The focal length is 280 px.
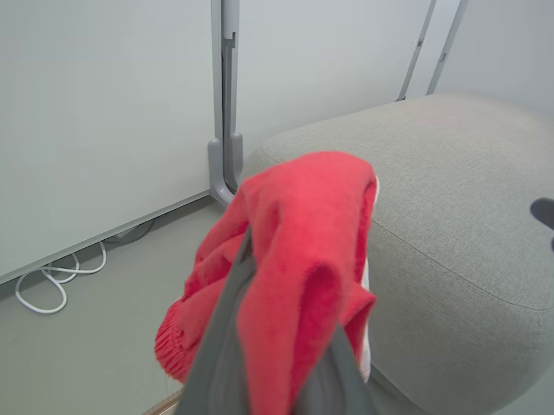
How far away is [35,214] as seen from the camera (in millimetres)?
557

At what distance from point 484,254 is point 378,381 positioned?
1.047ft

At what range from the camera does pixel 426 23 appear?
128.2cm

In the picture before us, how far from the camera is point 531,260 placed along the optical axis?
330mm

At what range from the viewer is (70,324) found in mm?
578

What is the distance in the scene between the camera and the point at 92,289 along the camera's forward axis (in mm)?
647

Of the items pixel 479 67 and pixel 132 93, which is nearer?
pixel 132 93

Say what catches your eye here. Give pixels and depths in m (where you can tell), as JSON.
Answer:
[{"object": "bunched red garment", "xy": [309, 219]}, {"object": "floor", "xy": [55, 357], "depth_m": 0.525}, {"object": "light grey seat", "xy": [477, 191], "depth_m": 0.419}, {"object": "white cable", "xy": [55, 276]}]

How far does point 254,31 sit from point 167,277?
0.654m

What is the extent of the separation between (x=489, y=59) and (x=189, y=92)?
1.313m

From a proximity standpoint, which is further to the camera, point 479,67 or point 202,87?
point 479,67

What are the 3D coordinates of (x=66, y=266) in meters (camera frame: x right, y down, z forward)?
(-0.518, 0.146, 0.687)

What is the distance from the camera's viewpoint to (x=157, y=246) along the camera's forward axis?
772 millimetres

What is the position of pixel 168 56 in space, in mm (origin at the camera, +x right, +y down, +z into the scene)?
(-231, -322, 586)

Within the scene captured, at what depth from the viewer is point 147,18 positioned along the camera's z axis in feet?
1.716

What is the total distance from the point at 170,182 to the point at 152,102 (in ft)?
0.716

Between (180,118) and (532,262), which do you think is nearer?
(532,262)

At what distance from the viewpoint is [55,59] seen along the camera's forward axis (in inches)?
18.03
